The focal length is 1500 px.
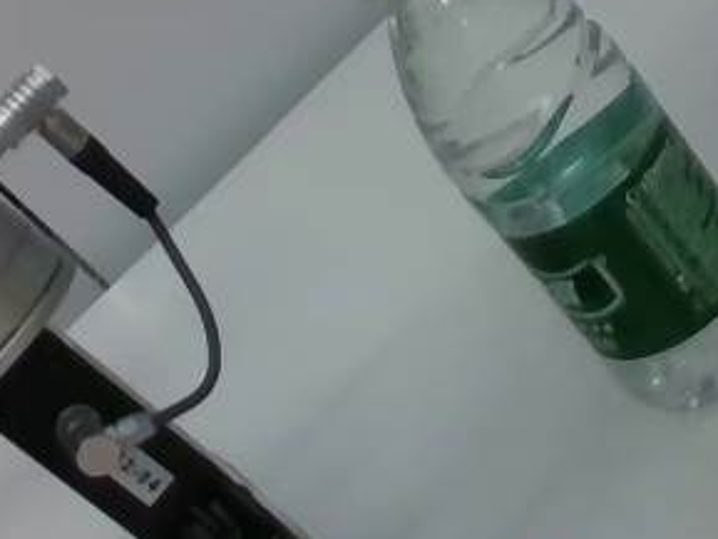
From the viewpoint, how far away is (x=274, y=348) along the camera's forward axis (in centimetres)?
66.5

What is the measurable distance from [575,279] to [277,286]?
308mm

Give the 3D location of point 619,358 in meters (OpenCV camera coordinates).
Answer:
(0.077, 0.026, 0.437)

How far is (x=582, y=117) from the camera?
0.394 meters

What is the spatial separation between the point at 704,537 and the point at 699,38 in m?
0.274

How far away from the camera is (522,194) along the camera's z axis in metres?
0.403

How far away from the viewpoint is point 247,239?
777 mm

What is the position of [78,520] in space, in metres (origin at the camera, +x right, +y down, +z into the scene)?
(-0.121, 0.109, 0.667)

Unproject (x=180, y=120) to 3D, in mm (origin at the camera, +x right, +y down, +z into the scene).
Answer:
(-104, -87, 886)

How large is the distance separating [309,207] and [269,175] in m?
0.075

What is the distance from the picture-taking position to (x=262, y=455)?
601 millimetres

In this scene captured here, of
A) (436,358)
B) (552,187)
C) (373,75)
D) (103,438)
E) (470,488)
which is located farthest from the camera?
(373,75)

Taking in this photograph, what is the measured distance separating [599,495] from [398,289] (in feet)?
0.651

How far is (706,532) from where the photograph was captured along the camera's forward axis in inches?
15.94

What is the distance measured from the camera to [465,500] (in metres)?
0.489

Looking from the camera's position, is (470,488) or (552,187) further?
(470,488)

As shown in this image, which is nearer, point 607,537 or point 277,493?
point 607,537

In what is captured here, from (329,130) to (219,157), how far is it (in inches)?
4.20

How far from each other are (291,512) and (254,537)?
0.186 m

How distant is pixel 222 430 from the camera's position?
2.099 ft

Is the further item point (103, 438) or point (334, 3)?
point (334, 3)

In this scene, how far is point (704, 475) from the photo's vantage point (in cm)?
42.1

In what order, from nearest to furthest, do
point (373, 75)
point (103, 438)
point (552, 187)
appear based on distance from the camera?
point (103, 438)
point (552, 187)
point (373, 75)
